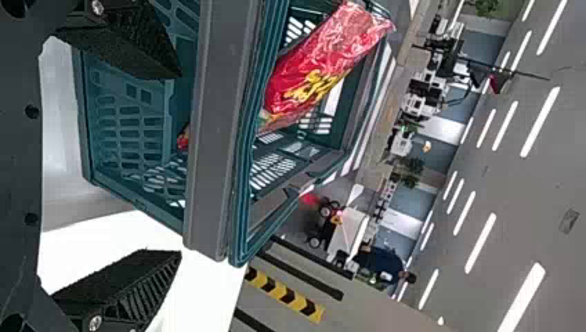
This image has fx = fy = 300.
what is distance of the crate seen at (x=221, y=125) to the camera

173 millimeters

Roughly how far is the red bag seen at (x=311, y=76) from the crate seen at (x=221, y=125) in the actual scene?

143 millimeters

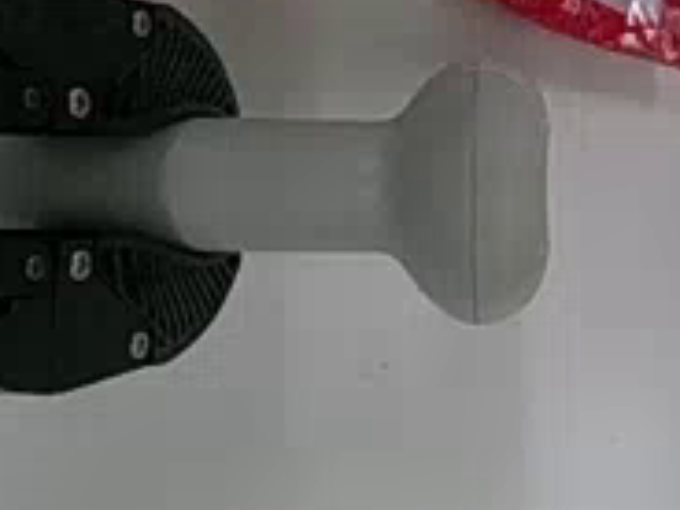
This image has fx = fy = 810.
what is distance of pixel (x=556, y=116) to the camera

336 millimeters

Roughly how far is pixel (x=46, y=463) from pixel (x=489, y=12) in the actual scene?

231 millimeters

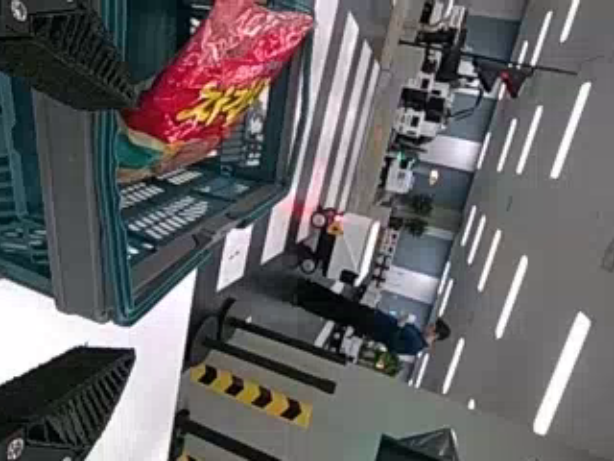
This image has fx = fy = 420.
what is distance of the red bag seen at (x=215, y=87) to the camera

322 millimeters

Roughly how far is the red bag seen at (x=215, y=87) from pixel (x=565, y=337) in the actual scene?

4646 millimeters

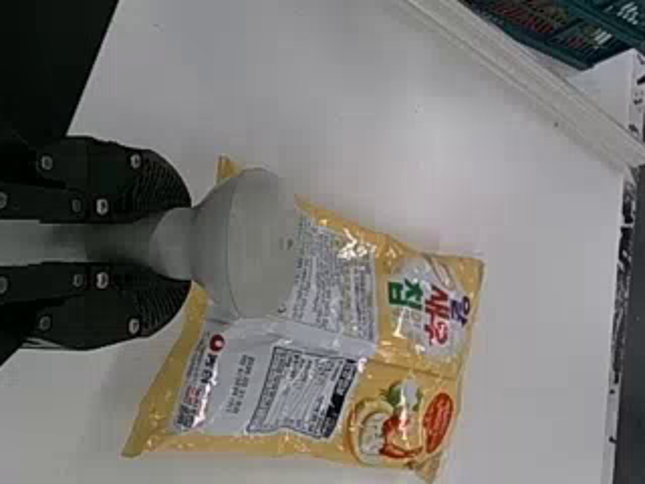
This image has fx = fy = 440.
what is distance of pixel (x=422, y=212) to the camera

407 millimeters

Roughly how far is the yellow bag seen at (x=313, y=333) from pixel (x=442, y=95) in the actual scene?

283 millimeters

